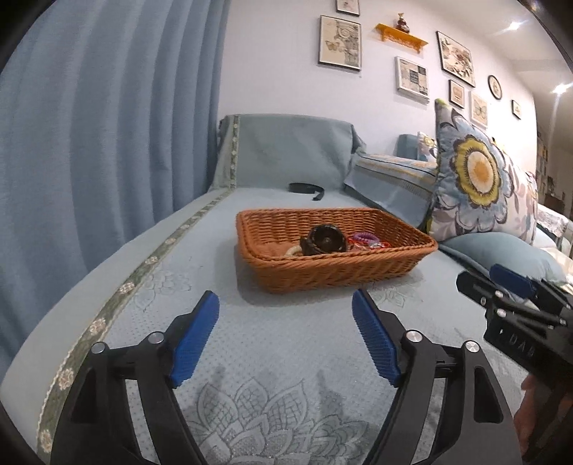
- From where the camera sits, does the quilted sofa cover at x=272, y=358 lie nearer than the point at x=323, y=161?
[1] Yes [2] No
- 1
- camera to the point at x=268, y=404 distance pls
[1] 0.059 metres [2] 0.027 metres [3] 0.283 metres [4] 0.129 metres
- 4
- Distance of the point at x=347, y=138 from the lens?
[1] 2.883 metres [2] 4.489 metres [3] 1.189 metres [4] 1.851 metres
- 3
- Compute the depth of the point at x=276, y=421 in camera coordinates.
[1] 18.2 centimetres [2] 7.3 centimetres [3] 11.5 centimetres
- 3
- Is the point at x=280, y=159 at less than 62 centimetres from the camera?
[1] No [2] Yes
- 1
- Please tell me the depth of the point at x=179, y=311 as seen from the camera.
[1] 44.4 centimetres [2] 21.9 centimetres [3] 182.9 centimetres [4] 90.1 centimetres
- 2
